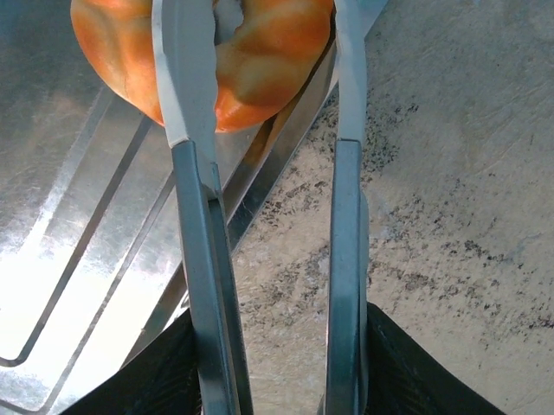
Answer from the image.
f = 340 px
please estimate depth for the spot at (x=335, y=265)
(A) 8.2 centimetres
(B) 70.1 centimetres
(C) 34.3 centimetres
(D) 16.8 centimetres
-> A
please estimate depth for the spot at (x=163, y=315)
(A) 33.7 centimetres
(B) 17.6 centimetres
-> B
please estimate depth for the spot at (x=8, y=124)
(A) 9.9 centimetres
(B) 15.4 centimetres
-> B
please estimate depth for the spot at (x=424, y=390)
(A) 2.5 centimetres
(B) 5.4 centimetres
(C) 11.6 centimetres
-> B
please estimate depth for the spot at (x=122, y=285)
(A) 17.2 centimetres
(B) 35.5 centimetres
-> A
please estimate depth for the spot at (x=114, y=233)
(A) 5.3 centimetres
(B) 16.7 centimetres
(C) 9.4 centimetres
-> B
